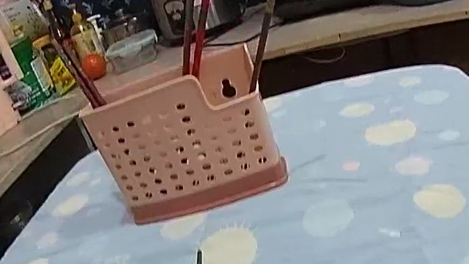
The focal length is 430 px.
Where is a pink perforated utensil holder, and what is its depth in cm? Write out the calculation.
Position in the image: (183, 144)
Edges: (108, 166), (265, 109)
Apparent size = sqrt((265 - 108)**2 + (166 - 109)**2) = 167 px
Actual size ~ 18.1 cm
Distance = focal length * actual size / apparent size = 430 * 18.1 / 167 = 46.6 cm
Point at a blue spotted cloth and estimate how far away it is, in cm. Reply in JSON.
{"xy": [449, 258], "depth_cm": 29.3}
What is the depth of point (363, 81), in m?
0.635
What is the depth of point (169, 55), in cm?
110.2
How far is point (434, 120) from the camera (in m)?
0.469
